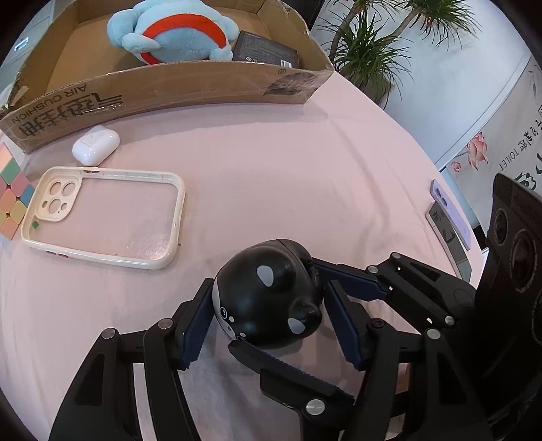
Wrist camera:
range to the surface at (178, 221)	13.9 cm
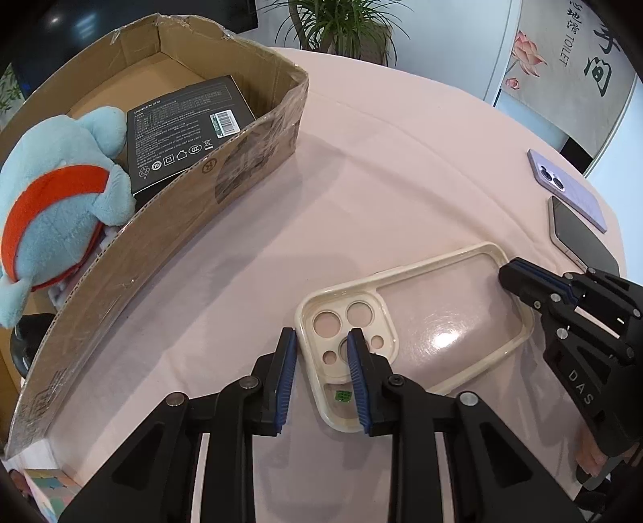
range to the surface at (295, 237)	16.3 cm
